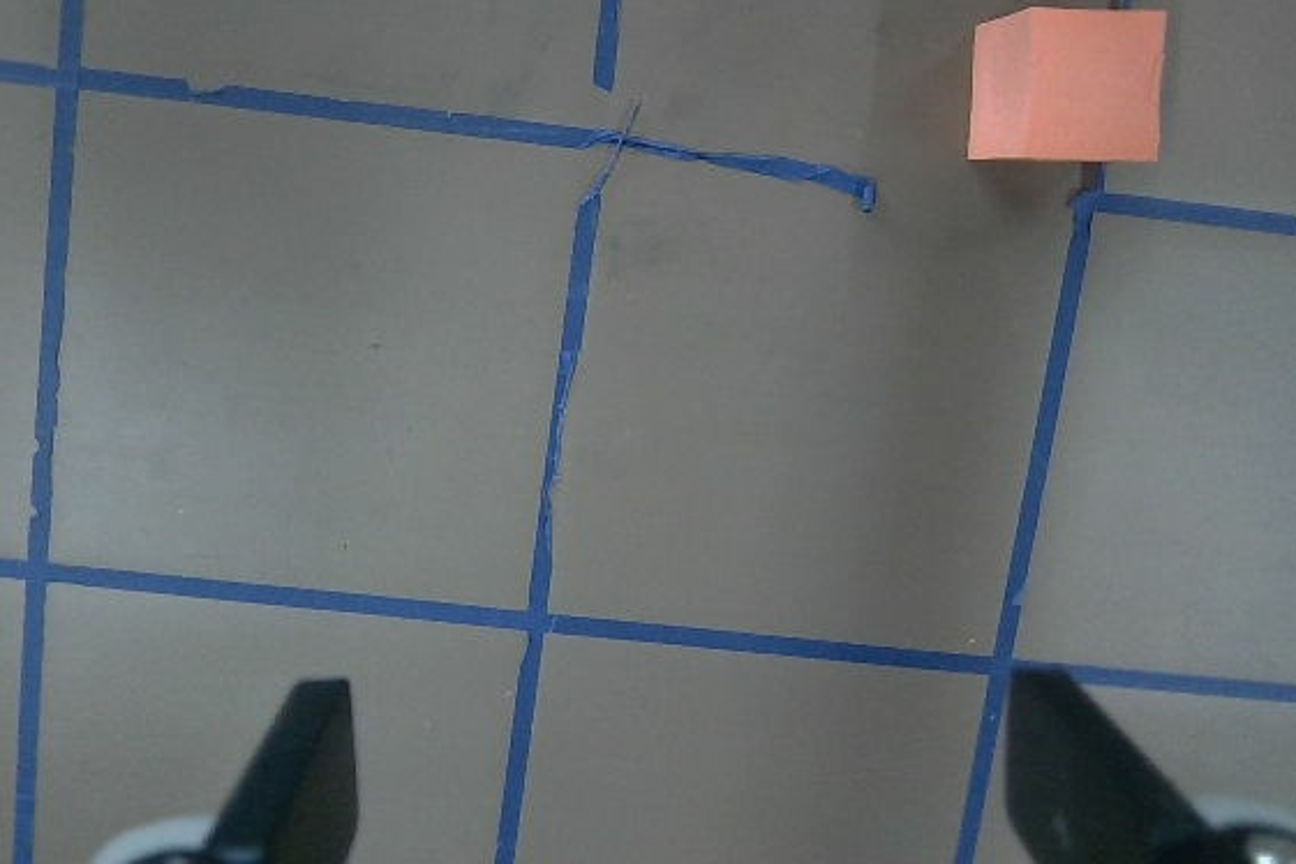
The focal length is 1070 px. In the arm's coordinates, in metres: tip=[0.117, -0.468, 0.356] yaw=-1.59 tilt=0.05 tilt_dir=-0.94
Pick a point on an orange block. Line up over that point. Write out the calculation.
Orange block: at (1068, 79)
Going straight down, the gripper lands at: (593, 383)
Error right in the picture ≈ 0.199 m
Error up in the picture ≈ 0.130 m
Picture right, in the arm's axes = (cos(yaw), sin(yaw)) = (cos(-1.59), sin(-1.59)) = (-0.019, -1.000)
Picture up, in the arm's axes = (-sin(yaw), cos(yaw)) = (1.000, -0.019)
Move = error right × picture right + error up × picture up = 0.199 × (-0.019, -1.000) + 0.130 × (1.000, -0.019) = (0.126, -0.201) m
New position = tip + move = (0.117, -0.468) + (0.126, -0.201) = (0.243, -0.669) m
Distance to move = √(0.126² + (-0.201)²) = 0.237 m
Lined up already (within 0.02 m)? 0.237 ≥ 0.02, so no
